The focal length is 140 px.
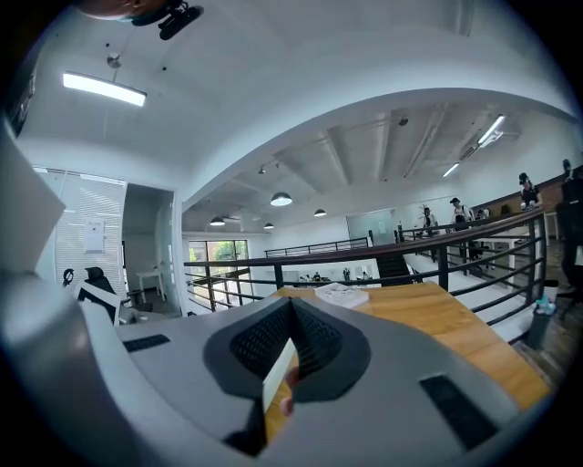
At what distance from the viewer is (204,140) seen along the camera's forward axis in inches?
82.60

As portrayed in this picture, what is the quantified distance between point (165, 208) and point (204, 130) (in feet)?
5.957

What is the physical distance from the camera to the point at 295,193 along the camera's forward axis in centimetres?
658.1

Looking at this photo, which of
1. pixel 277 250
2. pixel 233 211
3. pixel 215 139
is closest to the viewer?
pixel 215 139

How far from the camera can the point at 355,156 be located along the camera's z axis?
4218 millimetres

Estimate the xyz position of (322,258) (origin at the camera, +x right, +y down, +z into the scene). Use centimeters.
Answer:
(23.8, 21.4, 102.4)

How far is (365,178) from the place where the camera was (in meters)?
5.809

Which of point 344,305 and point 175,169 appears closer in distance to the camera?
point 344,305

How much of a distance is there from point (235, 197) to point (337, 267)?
6192 mm

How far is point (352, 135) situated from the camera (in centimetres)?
322.0

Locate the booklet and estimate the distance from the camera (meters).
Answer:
[342,295], 0.647 meters

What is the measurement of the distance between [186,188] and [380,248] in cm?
321.4

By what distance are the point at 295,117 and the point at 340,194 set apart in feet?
20.438

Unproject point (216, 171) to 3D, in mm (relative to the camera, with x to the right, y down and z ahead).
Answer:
(-1064, -850, 1734)

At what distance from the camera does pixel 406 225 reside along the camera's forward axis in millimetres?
5681

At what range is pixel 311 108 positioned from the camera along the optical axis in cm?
104.3

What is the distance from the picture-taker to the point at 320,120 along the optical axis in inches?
41.83

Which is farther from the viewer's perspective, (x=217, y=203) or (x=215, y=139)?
(x=217, y=203)
